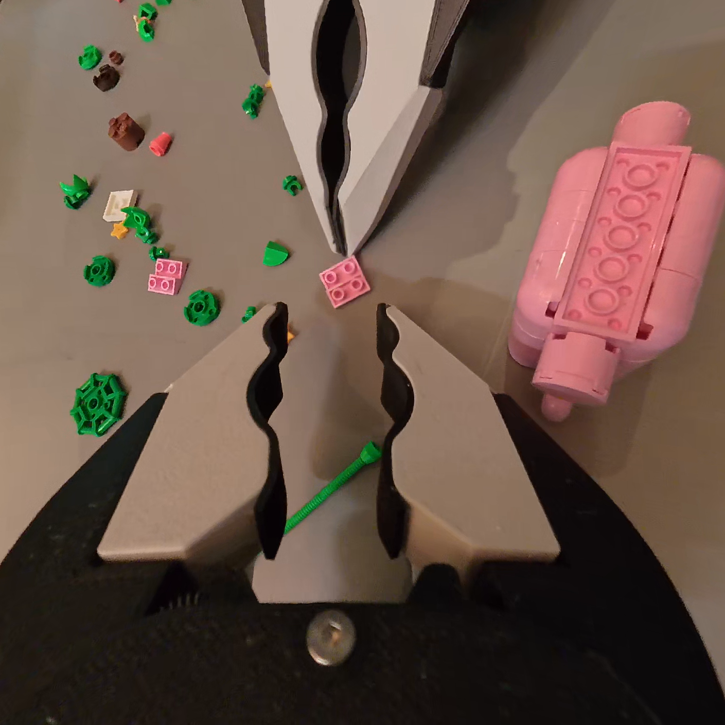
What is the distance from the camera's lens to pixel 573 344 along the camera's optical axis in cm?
9.6

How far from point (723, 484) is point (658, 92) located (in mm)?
132

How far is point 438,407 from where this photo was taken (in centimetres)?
9.3

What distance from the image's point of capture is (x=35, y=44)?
0.28 m

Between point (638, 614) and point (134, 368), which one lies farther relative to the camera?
point (134, 368)

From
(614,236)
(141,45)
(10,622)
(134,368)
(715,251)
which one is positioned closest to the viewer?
(10,622)

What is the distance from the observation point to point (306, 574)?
144 millimetres

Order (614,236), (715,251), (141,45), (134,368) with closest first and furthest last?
(614,236), (715,251), (134,368), (141,45)

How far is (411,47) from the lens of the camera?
11.5cm

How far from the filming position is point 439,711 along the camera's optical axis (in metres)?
0.05

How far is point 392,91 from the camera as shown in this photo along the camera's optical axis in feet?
0.40

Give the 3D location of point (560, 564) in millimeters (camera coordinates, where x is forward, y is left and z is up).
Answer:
(65, -29, -30)

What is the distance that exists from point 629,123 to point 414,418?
92mm

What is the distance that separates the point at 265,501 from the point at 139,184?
215mm

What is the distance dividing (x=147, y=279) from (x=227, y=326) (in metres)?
0.06

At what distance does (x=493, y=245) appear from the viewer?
0.505 ft

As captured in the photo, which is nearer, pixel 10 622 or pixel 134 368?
pixel 10 622

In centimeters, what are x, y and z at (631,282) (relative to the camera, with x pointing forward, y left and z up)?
(9.6, -6.0, 1.8)

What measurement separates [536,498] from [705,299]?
4.05 inches

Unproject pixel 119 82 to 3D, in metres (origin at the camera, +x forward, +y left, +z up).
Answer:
(0.242, 0.150, 0.172)

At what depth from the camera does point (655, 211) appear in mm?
99

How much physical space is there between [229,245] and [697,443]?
18.6 centimetres
